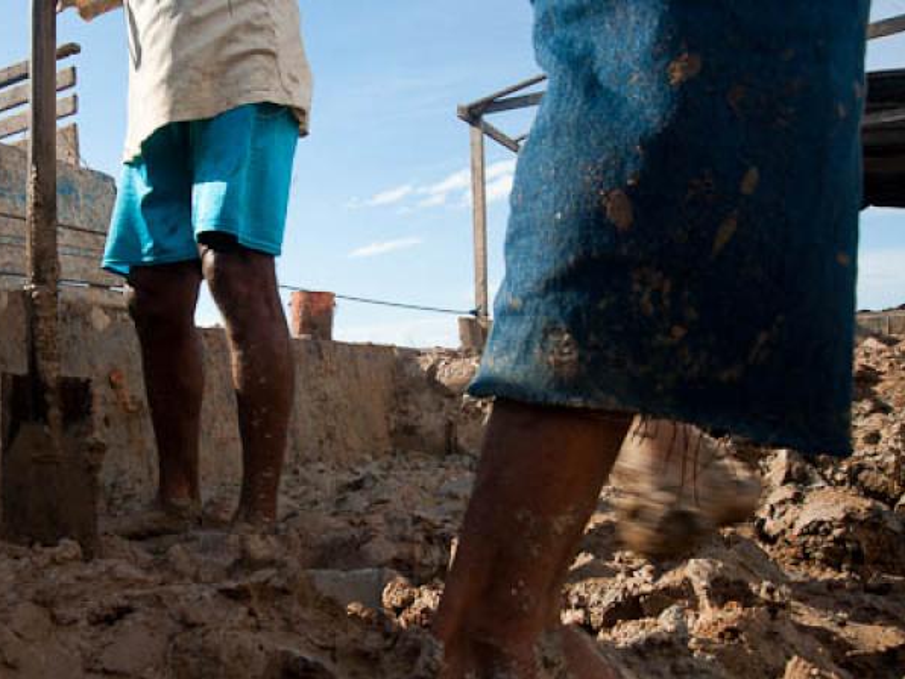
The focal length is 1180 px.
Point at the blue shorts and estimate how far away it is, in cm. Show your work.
Location: (205, 187)
Edge pixels: (105, 246), (298, 132)
Size in the image = sqrt((298 - 105)^2 + (246 - 132)^2) = 224 px
Physical size: about 46.0 cm
Distance = focal length * physical size / size in the image = 1180 * 46.0 / 224 = 242.3 cm
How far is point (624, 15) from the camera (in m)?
1.47
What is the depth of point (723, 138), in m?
1.42
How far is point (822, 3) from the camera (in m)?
1.43
